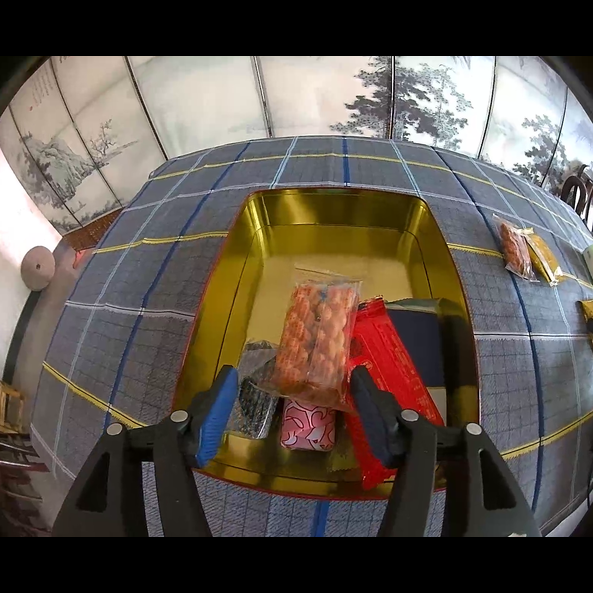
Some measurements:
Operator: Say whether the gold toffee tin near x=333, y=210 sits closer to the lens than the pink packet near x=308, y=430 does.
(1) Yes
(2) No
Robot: 2
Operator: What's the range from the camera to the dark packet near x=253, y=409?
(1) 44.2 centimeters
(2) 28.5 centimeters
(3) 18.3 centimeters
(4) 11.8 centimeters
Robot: 4
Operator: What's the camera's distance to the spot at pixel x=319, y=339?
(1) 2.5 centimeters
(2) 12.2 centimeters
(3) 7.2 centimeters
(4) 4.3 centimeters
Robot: 2
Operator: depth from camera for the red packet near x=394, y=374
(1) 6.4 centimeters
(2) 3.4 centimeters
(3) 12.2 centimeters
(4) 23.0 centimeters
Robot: 3
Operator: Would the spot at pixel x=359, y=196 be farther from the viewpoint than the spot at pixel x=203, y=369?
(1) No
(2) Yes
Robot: 2
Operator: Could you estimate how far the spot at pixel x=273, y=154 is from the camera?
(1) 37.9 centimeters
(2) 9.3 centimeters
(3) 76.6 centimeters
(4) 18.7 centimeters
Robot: 1
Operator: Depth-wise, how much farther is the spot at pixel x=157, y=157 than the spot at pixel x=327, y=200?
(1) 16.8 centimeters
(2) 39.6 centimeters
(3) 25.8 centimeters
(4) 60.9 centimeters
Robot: 4
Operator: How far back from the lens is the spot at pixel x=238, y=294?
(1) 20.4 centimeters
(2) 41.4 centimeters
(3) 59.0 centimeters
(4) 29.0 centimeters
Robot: 1
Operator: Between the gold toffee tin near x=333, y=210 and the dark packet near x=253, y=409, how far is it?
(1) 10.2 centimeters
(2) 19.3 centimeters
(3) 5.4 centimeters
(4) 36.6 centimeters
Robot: 2
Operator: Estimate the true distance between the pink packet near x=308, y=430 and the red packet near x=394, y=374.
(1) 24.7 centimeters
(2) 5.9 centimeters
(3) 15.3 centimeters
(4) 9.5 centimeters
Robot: 2
